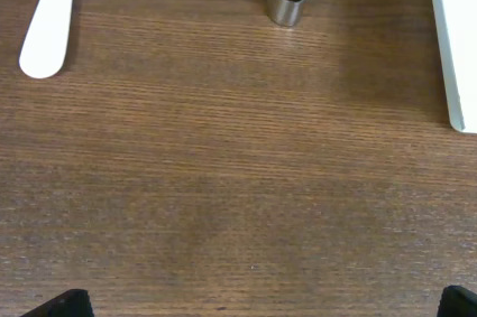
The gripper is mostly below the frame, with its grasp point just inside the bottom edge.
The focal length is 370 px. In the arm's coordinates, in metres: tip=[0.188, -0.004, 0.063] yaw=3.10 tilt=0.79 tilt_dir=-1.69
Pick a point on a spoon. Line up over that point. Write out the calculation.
Spoon: pixel (44, 50)
Spot straight below the gripper: (252, 305)
Offset right in the image ≈ -0.115 m
Offset up in the image ≈ 0.128 m
Image right, in the arm's axes = (cos(yaw), sin(yaw)) = (cos(3.10), sin(3.10)) = (-0.999, 0.042)
Image up, in the arm's axes = (-sin(yaw), cos(yaw)) = (-0.042, -0.999)
Move = offset right × image right + offset up × image up = -0.115 × (-0.999, 0.042) + 0.128 × (-0.042, -0.999) = (0.110, -0.133) m
Target = tip + move = (0.188, -0.004) + (0.110, -0.133) = (0.298, -0.137) m
Distance to move = √(0.110² + (-0.133)²) = 0.173 m
Lined up already (within 0.02 m)? 0.173 ≥ 0.02, so no
